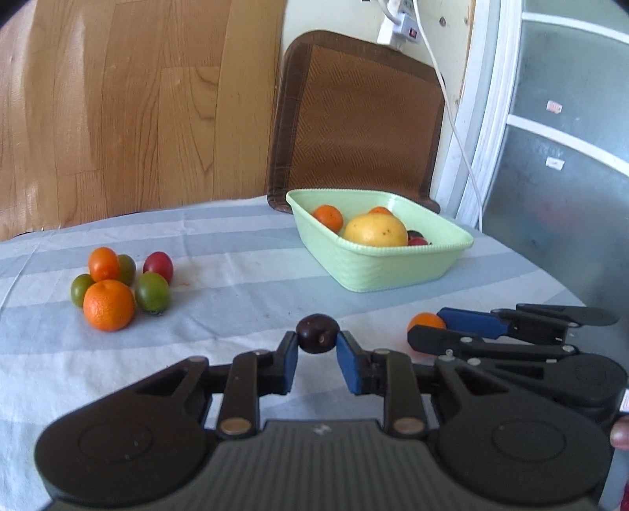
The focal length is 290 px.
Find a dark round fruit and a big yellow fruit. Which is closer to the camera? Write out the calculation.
Dark round fruit: pixel (317, 330), depth: about 14.7 cm
Big yellow fruit: pixel (374, 229), depth: about 25.6 cm
Depths: 14.7 < 25.6
Closer: dark round fruit
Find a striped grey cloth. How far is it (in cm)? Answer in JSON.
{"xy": [245, 281], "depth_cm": 25.8}
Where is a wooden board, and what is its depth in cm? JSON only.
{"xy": [129, 107], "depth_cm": 30.5}
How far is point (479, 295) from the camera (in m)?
0.297
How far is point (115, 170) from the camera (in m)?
0.339
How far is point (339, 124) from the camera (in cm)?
46.0
